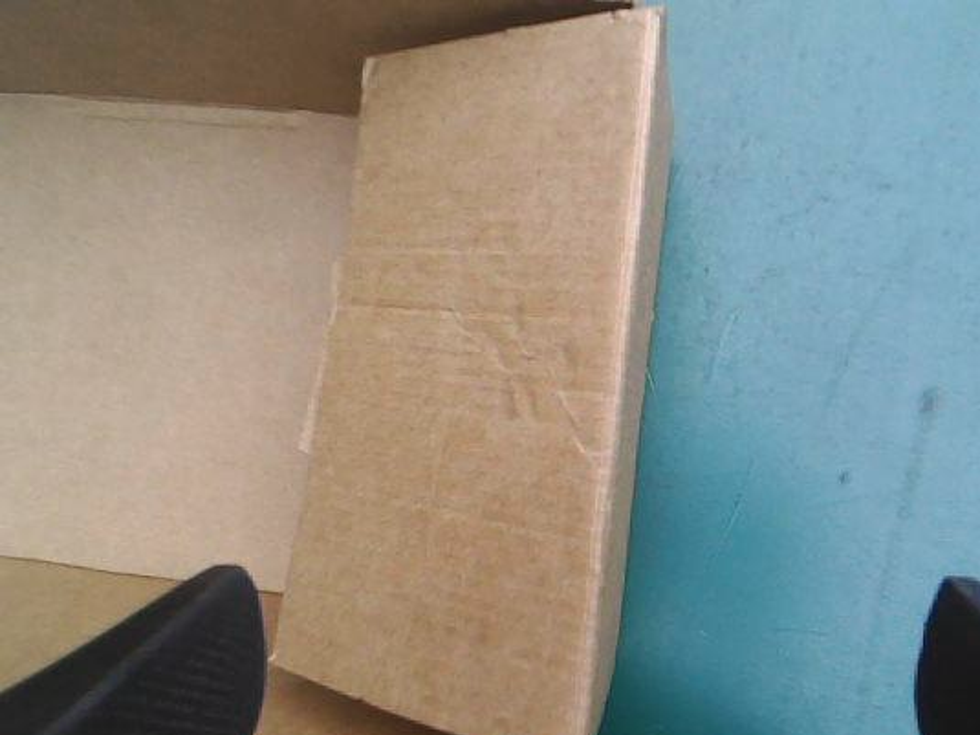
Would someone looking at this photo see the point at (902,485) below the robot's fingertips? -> No.
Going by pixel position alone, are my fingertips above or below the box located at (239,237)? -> Below.
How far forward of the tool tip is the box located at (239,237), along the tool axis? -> About 23.2 cm.
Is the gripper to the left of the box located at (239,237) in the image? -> No.
